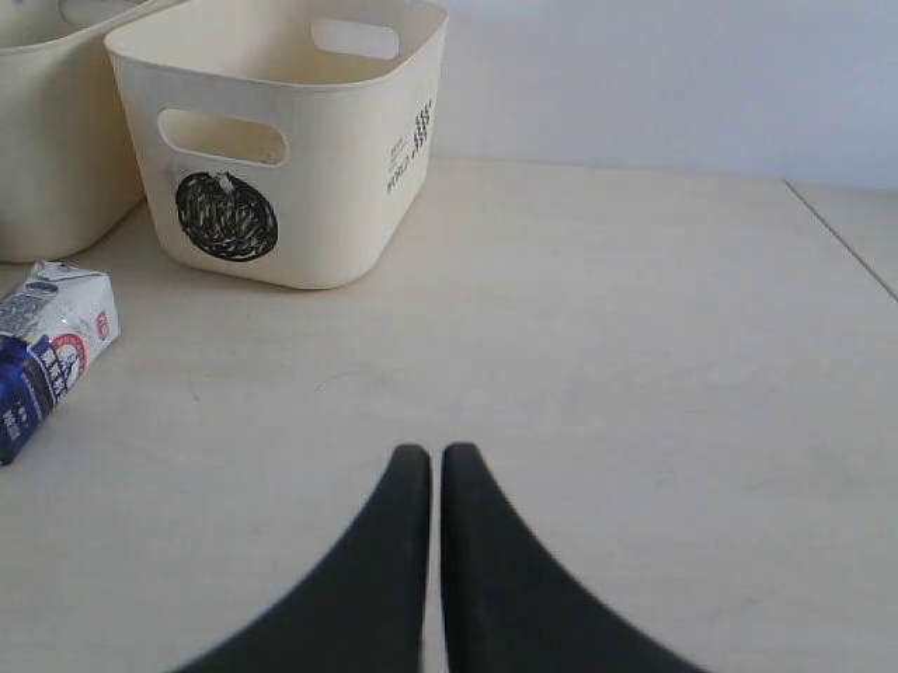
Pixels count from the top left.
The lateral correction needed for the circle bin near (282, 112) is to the left.
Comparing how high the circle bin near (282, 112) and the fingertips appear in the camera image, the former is higher.
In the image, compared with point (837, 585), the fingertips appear higher.
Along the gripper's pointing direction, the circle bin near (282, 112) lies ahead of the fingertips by 0.290 meters.
